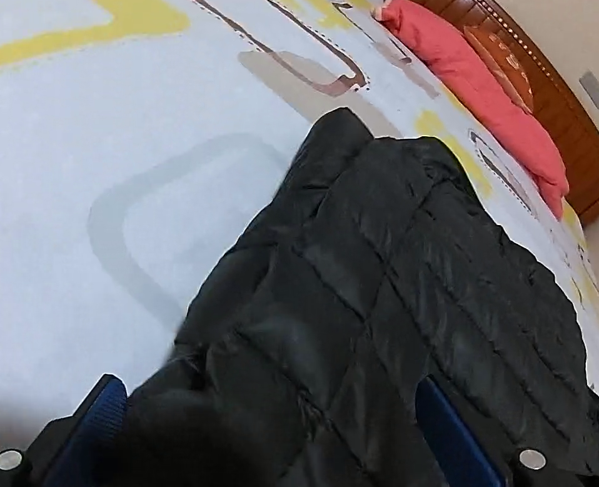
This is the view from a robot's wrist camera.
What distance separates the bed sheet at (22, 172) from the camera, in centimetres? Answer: 13.8 cm
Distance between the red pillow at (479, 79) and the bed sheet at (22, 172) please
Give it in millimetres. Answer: 1285 mm
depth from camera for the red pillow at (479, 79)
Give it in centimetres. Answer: 108.3 cm
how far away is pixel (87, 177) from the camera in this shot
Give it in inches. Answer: 6.2 in
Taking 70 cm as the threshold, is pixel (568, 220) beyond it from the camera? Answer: yes
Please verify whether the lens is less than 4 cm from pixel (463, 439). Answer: no
